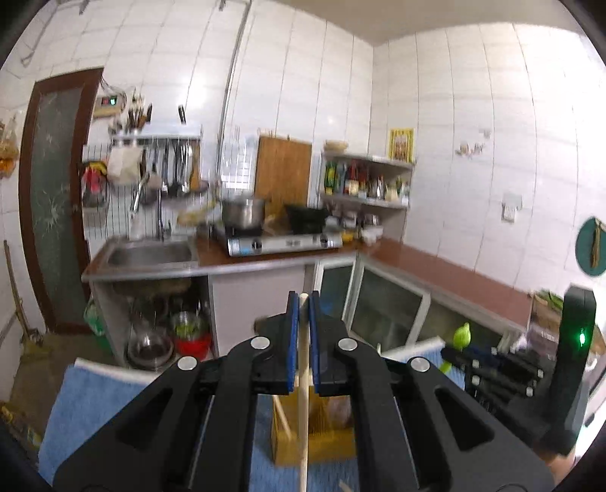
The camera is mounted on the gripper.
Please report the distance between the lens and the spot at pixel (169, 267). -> 0.886 metres
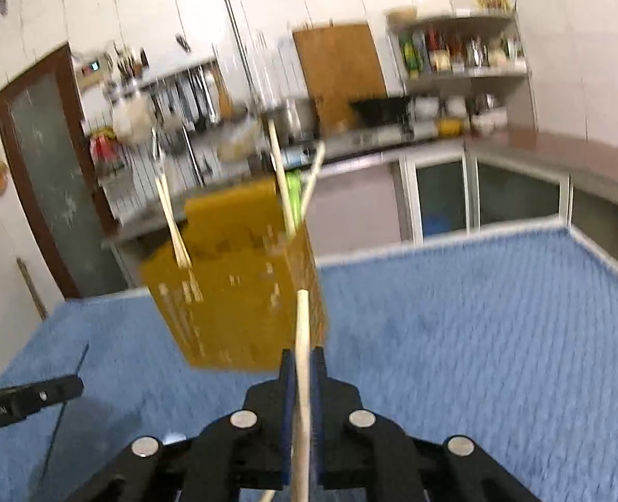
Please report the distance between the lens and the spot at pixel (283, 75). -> 1.475 metres
